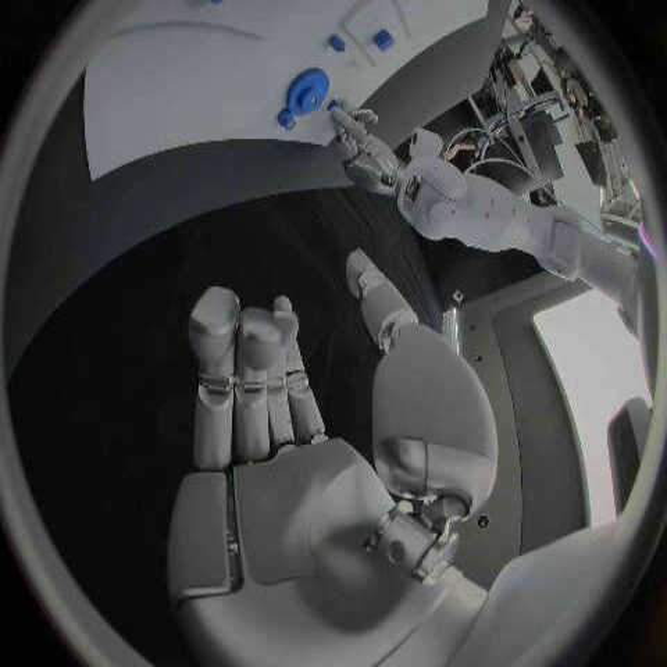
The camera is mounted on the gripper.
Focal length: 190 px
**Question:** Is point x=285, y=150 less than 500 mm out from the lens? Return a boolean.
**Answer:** True

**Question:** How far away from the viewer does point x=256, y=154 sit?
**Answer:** 232 mm

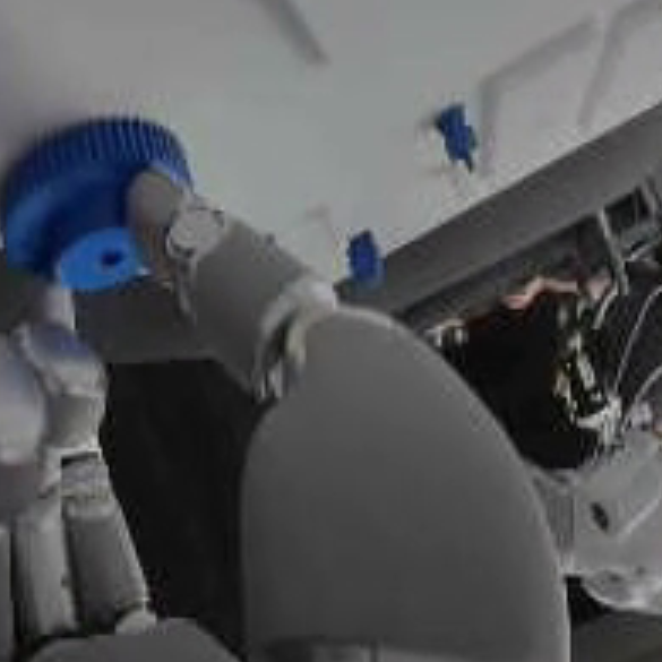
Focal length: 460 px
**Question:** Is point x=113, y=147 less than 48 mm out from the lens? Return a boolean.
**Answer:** False

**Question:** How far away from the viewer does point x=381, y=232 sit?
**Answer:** 311 mm

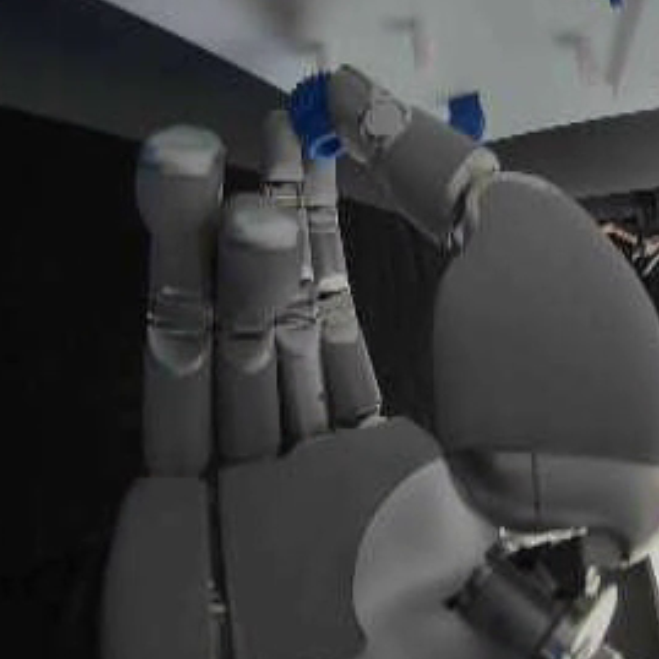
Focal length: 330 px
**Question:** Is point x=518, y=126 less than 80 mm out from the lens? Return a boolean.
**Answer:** False

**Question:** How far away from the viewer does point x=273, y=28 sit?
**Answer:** 103 mm

